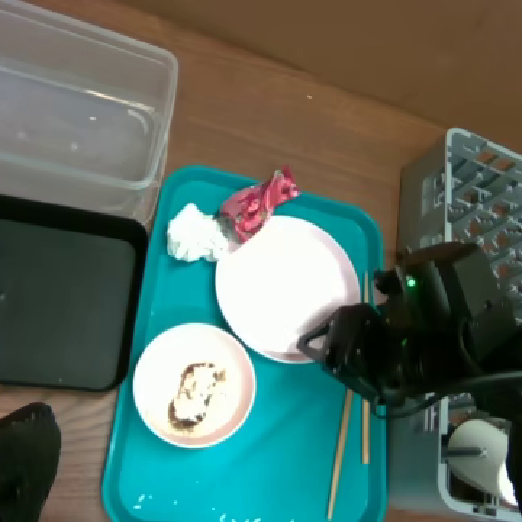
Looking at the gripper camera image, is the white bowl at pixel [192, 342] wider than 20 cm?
Nope

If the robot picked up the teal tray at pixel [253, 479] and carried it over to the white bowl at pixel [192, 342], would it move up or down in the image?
Up

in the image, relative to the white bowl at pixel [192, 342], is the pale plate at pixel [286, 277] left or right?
Right

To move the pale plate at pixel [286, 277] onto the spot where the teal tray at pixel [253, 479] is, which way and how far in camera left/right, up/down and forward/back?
3.5 cm to the left, 20.9 cm down and 9.9 cm back

